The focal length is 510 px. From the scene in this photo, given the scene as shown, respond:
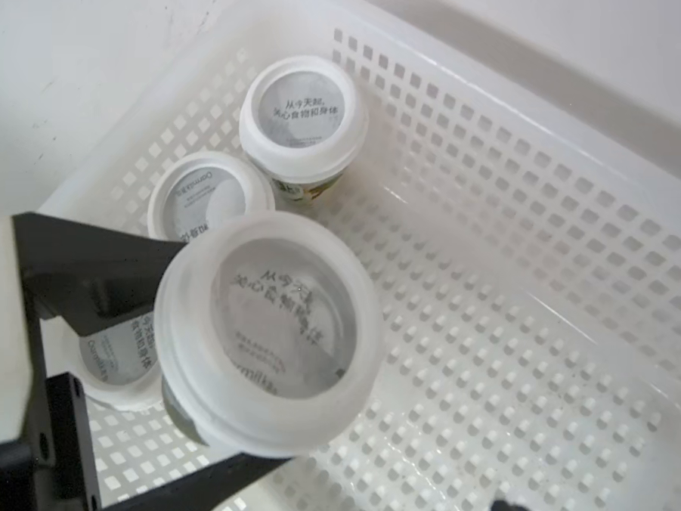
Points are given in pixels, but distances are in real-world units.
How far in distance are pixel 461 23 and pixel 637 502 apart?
0.31 metres

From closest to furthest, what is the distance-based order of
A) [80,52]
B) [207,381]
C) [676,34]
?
[207,381] → [676,34] → [80,52]

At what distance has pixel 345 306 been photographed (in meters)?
0.15

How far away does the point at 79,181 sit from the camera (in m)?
0.26

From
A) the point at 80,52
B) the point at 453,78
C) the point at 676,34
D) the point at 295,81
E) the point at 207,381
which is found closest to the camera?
the point at 207,381

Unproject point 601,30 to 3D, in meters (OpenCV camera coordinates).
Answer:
(0.180, -0.149, 0.385)

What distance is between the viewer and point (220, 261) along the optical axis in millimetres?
149

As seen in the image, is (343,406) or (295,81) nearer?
(343,406)

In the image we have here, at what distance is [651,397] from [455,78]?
0.20 m

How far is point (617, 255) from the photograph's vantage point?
27.5 cm

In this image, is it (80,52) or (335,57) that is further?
(80,52)

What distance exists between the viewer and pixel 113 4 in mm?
429

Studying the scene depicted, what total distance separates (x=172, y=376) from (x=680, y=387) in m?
0.29

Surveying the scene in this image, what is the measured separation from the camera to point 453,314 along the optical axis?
32.5 centimetres

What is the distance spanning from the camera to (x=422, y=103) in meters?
0.28

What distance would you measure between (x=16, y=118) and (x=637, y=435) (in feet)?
1.61

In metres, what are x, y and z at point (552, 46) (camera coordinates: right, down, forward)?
(0.148, -0.140, 0.384)

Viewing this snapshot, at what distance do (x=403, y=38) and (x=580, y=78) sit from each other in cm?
16.8

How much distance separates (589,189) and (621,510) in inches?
6.25

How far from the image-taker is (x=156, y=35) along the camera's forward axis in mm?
414

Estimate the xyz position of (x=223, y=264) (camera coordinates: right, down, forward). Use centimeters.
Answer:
(-3.6, 0.2, 15.2)

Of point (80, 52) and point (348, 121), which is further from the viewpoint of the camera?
point (80, 52)

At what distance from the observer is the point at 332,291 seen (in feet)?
0.50
